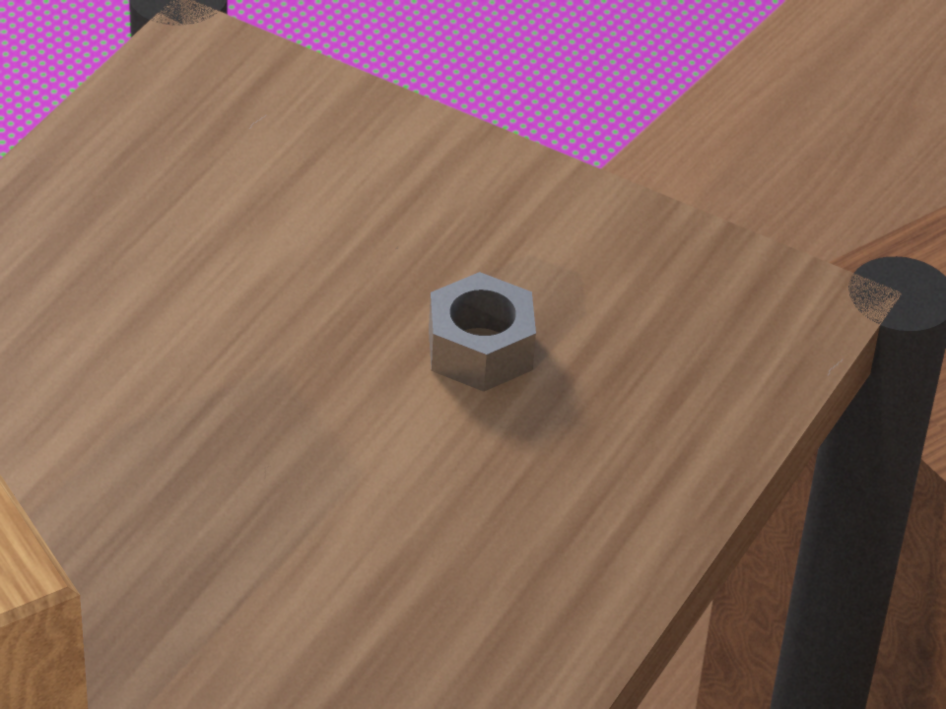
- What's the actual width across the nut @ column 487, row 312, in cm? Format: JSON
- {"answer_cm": 2.0}
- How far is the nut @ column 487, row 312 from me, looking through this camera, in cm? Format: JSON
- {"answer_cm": 57.5}
